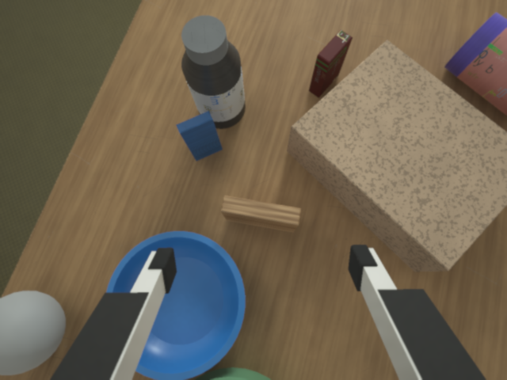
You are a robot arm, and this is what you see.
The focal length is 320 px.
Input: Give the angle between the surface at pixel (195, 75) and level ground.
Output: Roughly 64 deg
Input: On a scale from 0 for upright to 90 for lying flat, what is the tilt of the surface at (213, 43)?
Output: Roughly 89 deg
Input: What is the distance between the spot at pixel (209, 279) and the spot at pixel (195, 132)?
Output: Roughly 11.9 cm
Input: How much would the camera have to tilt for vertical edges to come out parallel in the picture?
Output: Roughly 75 deg
